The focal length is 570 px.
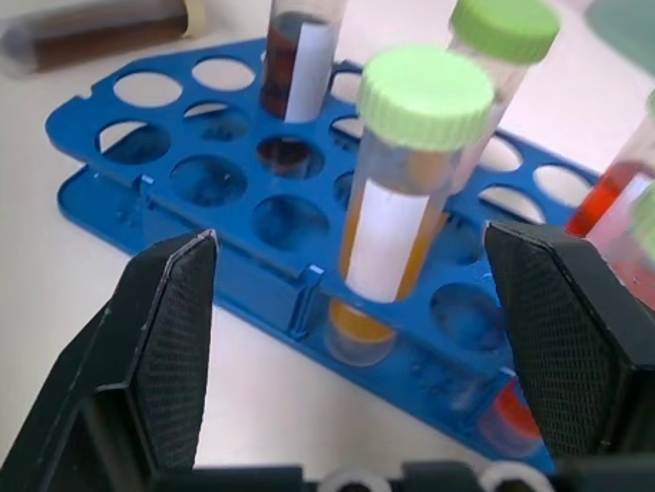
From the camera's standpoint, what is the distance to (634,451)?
68 millimetres

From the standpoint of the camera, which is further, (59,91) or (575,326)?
(59,91)

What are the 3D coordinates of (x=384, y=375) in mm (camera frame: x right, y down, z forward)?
(21, 48, 212)

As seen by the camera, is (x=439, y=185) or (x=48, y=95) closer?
(x=439, y=185)

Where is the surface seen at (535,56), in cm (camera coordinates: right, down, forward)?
(6.6, -6.0, 18.0)

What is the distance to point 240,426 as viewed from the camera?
0.192 meters

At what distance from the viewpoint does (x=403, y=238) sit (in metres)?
0.163

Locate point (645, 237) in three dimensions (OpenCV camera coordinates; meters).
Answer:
(0.073, -0.002, 0.132)

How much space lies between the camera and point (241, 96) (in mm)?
241

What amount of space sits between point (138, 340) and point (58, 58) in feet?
0.872

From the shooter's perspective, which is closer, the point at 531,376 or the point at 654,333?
the point at 654,333

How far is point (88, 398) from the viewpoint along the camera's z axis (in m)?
0.060

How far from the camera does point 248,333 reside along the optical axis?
0.710 ft

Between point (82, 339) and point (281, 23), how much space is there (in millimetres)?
172

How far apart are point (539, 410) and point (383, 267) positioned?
3.50 inches

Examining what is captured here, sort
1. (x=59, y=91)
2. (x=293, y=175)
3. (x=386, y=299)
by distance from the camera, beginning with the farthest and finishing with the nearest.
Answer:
(x=59, y=91)
(x=293, y=175)
(x=386, y=299)

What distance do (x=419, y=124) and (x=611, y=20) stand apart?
0.456 meters

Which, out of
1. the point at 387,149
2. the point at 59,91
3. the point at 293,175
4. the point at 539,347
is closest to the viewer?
the point at 539,347

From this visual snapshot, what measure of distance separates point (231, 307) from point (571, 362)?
157 mm

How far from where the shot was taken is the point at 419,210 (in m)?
0.155

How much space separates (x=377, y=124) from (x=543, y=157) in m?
0.154

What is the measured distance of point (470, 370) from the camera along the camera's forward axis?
17.6 cm

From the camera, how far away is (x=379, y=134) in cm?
14.0
